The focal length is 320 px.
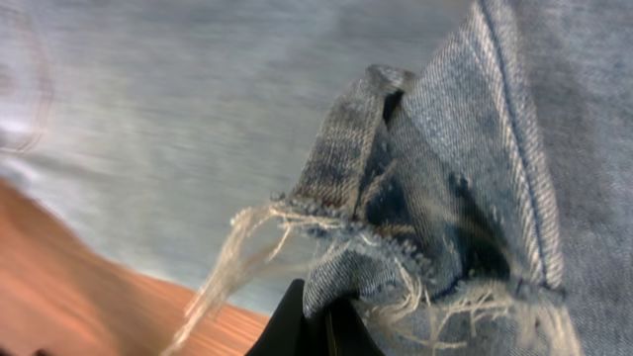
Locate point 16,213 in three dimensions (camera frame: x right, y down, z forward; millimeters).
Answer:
(-323, 39, 345)

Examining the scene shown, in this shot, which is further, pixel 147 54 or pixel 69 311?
pixel 69 311

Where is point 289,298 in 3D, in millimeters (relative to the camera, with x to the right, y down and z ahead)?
(-6, 29, 77)

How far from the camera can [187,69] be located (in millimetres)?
201

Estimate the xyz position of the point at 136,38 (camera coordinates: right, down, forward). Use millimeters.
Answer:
(-117, -92, 211)

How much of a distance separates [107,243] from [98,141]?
76 mm

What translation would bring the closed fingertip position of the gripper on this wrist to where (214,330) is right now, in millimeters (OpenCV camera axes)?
(-82, 92, 169)

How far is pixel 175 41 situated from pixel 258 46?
0.06 meters

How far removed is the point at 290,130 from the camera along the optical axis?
18.4cm

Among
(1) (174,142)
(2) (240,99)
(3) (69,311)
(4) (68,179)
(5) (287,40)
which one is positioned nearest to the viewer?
(5) (287,40)

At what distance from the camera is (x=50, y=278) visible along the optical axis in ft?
1.17

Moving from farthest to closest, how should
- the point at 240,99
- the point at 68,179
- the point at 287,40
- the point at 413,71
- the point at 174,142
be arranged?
the point at 68,179, the point at 174,142, the point at 240,99, the point at 287,40, the point at 413,71

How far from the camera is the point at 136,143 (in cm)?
22.2

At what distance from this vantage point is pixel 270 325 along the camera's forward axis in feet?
0.21

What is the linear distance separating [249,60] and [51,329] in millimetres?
440

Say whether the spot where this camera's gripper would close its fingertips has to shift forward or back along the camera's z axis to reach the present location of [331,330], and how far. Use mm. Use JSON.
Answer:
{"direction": "back", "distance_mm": 32}

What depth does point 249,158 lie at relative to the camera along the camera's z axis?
0.20m

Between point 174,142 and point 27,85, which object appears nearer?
point 174,142

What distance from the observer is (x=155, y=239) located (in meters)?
0.22

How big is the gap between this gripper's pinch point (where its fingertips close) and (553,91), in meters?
0.12

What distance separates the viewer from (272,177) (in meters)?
0.20

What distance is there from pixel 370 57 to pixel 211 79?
9.9cm

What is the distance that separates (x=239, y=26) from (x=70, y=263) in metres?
0.31

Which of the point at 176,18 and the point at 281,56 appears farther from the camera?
the point at 176,18

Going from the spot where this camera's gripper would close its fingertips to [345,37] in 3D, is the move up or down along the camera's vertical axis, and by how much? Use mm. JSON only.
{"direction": "up", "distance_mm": 104}

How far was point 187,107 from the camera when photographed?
209 millimetres

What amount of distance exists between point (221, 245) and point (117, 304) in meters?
0.19
